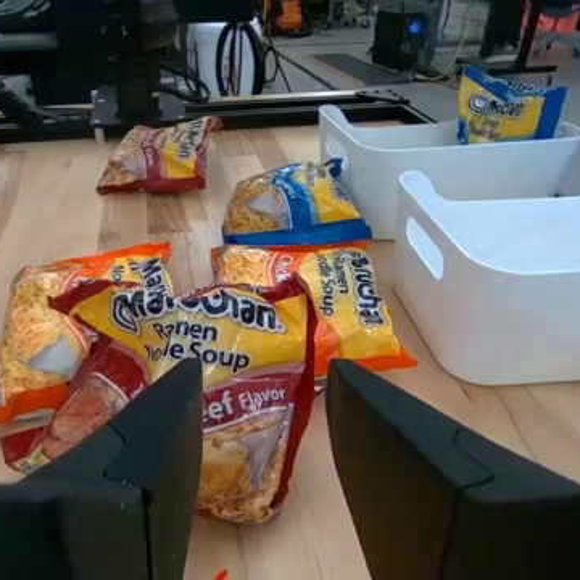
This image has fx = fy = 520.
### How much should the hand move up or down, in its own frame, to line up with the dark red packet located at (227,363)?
Down 50 millimeters.

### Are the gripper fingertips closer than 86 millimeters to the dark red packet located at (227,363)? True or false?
False.

